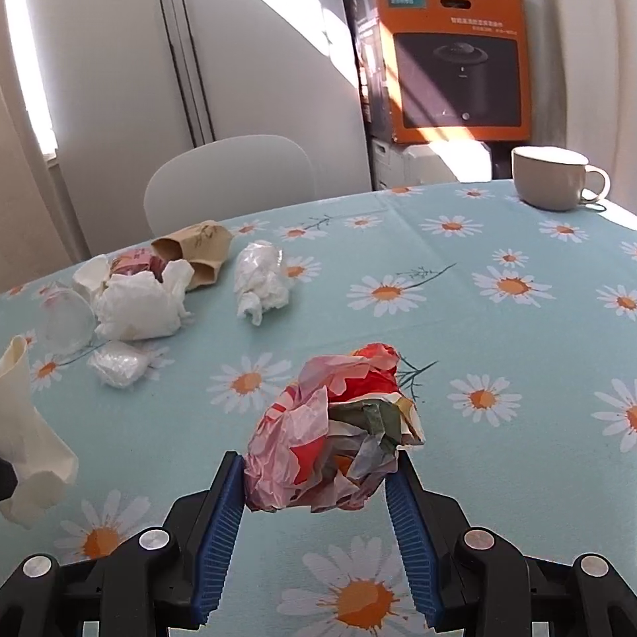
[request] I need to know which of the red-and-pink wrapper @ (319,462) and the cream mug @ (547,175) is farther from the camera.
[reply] the cream mug
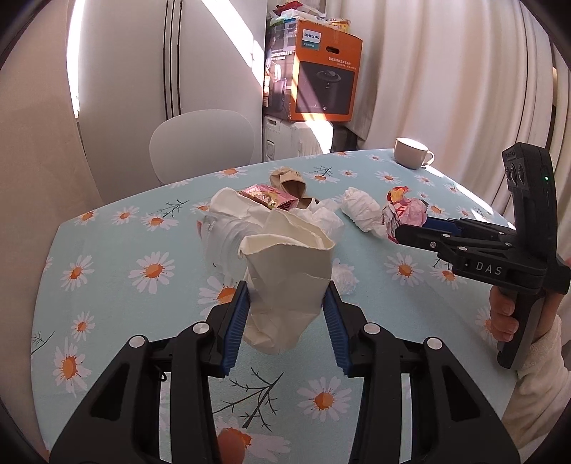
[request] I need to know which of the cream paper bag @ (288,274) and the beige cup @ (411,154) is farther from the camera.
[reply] the beige cup
